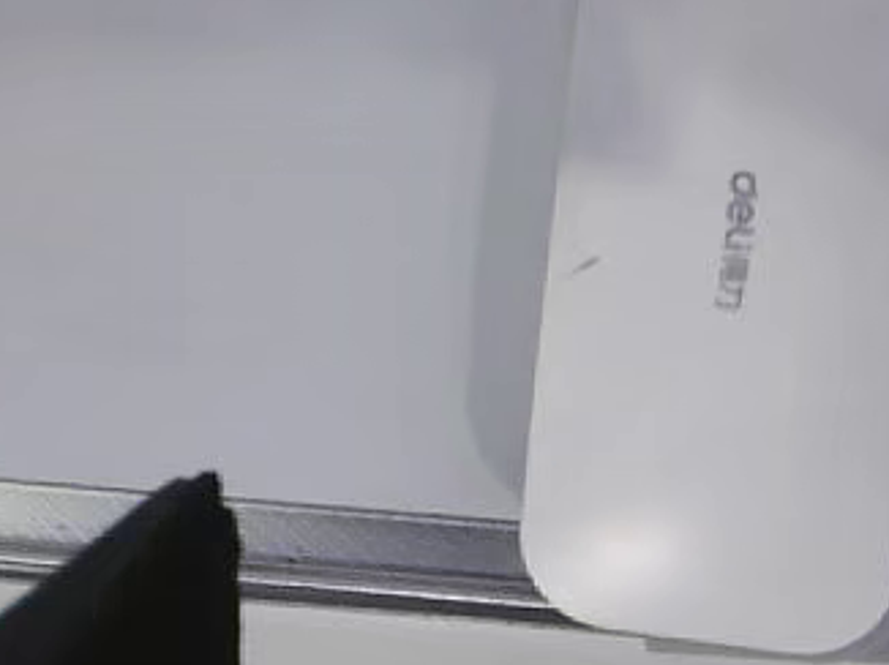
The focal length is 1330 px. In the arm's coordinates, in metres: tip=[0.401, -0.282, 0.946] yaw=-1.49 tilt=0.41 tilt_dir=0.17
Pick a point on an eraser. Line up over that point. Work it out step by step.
Eraser: pixel (737, 257)
Where the gripper would land: (621, 423)
Offset right in the picture: about 0.019 m
Offset up in the picture: about 0.026 m
Picture right, in the arm's axes = (cos(yaw), sin(yaw)) = (cos(-1.49), sin(-1.49)) = (0.081, -0.997)
Picture up, in the arm's axes = (-sin(yaw), cos(yaw)) = (0.997, 0.081)
Move = offset right * picture right + offset up * picture up = 0.019 * (0.081, -0.997) + 0.026 * (0.997, 0.081) = (0.027, -0.017) m
Target = tip + move = (0.401, -0.282) + (0.027, -0.017) = (0.428, -0.299) m
Length of the move = sqrt(0.027^2 + (-0.017)^2) = 0.032 m
Lined up already (within 0.02 m)? 0.032 >= 0.02, so no
